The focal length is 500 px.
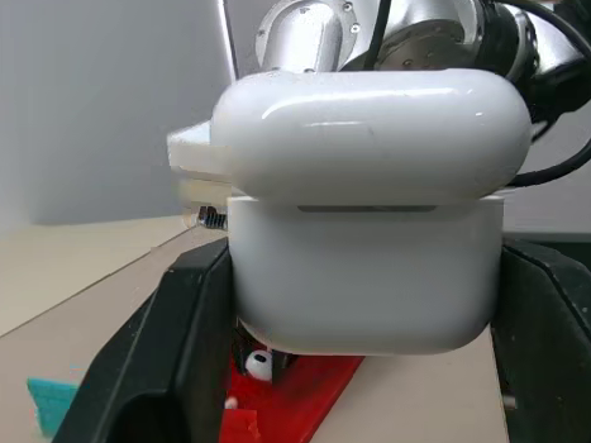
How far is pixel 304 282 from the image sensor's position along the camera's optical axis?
8.6cm

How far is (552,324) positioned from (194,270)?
5.5 centimetres

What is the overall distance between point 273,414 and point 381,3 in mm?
202

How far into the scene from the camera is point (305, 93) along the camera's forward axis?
7.4cm

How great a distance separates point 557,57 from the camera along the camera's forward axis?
289mm

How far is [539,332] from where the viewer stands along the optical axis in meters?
0.073

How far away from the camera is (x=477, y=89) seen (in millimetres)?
73

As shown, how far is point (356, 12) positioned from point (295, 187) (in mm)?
193

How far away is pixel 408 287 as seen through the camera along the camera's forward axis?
0.085m

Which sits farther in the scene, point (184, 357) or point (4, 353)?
point (4, 353)

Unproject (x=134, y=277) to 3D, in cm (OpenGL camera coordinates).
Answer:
(-16.6, -5.8, -52.1)

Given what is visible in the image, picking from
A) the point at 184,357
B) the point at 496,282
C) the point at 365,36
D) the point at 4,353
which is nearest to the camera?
the point at 184,357

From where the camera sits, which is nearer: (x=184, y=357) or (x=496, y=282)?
(x=184, y=357)

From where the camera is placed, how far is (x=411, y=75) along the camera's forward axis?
0.249 feet

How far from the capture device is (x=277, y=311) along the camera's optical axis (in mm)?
88

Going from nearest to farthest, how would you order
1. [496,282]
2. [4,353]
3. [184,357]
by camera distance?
[184,357]
[496,282]
[4,353]

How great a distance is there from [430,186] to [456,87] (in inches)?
0.59

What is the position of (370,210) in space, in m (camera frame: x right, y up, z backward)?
(0.013, 0.002, -0.084)

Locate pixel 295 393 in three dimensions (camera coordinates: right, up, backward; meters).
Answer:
(0.000, -0.089, -0.258)

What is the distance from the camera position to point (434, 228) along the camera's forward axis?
8.3cm

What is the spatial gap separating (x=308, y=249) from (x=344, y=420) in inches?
6.83

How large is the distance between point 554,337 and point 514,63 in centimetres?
26.2

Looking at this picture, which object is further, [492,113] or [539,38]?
[539,38]
